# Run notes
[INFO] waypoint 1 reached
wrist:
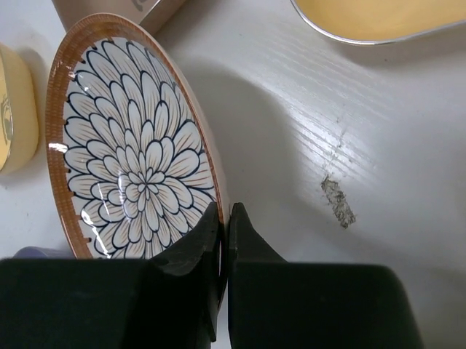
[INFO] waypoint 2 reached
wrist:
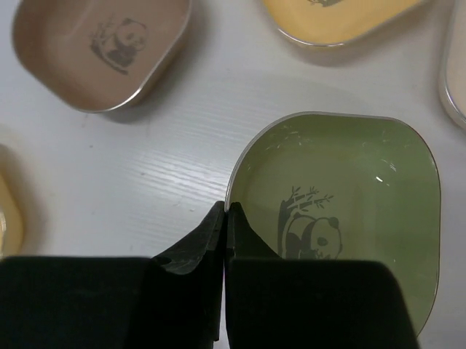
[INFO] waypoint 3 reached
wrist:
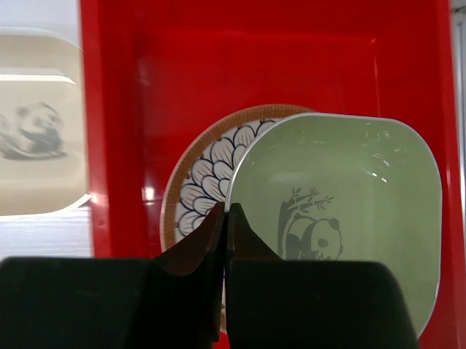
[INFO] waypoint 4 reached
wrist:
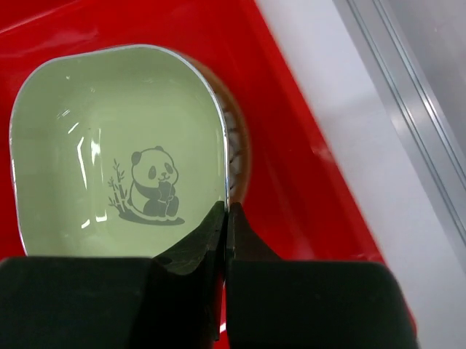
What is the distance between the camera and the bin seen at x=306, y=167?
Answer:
about 10.3 in
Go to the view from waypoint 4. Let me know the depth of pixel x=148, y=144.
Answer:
about 6.7 in
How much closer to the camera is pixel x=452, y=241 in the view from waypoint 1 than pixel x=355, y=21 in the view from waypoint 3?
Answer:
5.0 in
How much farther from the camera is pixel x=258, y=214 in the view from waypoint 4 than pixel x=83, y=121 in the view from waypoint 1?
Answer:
2.8 in
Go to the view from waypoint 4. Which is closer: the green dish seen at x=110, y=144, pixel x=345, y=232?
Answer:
the green dish seen at x=110, y=144
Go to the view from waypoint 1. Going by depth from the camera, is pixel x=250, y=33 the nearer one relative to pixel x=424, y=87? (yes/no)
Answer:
no
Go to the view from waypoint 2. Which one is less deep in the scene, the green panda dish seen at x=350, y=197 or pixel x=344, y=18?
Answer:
the green panda dish seen at x=350, y=197
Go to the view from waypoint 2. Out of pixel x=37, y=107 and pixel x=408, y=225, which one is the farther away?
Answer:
pixel x=37, y=107
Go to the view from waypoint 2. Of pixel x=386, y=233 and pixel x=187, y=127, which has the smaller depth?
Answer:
pixel x=386, y=233
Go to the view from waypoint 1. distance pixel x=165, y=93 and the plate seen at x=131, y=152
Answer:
about 2.3 in
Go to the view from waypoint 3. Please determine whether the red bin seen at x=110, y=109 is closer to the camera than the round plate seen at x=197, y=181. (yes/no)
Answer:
yes
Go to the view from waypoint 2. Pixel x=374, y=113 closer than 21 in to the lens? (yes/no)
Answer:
yes
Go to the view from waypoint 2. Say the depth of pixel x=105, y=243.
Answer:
about 9.8 in
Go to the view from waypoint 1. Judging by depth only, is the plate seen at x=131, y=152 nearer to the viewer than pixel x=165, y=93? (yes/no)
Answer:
no
